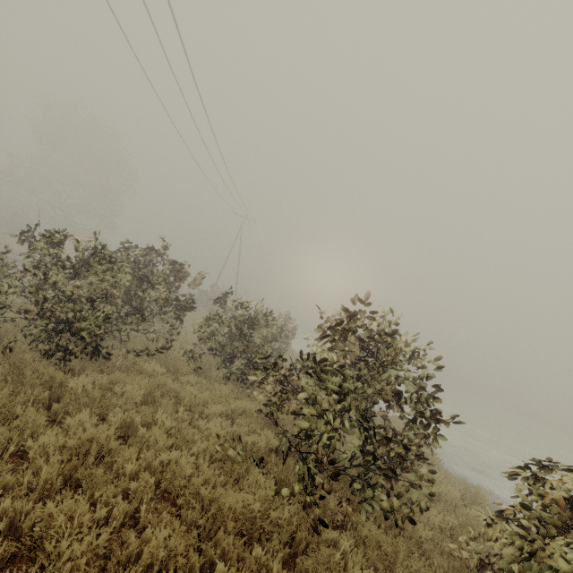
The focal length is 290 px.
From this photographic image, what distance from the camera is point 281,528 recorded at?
13.3 feet

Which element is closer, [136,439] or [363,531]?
[363,531]

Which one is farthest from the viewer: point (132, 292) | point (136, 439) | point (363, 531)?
point (132, 292)

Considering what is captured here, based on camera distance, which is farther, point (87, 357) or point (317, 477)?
point (87, 357)

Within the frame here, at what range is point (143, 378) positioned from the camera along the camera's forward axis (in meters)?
7.26

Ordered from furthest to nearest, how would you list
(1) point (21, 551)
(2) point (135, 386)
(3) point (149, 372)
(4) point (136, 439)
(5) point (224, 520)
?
(3) point (149, 372) → (2) point (135, 386) → (4) point (136, 439) → (5) point (224, 520) → (1) point (21, 551)

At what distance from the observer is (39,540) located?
9.48ft

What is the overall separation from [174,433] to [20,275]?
4.71 meters

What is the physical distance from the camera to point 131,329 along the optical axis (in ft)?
27.0

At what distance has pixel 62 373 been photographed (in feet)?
17.9

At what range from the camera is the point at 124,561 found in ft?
10.4

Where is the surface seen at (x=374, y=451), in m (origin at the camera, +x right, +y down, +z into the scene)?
(1.41, 2.65, 4.59)

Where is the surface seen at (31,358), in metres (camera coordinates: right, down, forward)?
(-4.88, 1.38, 5.49)

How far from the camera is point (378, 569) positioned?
13.7 feet

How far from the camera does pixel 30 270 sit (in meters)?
5.93

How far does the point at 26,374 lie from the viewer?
5.17m

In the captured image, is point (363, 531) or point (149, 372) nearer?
point (363, 531)

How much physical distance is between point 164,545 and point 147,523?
0.65 meters

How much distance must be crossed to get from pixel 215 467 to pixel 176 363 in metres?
4.65
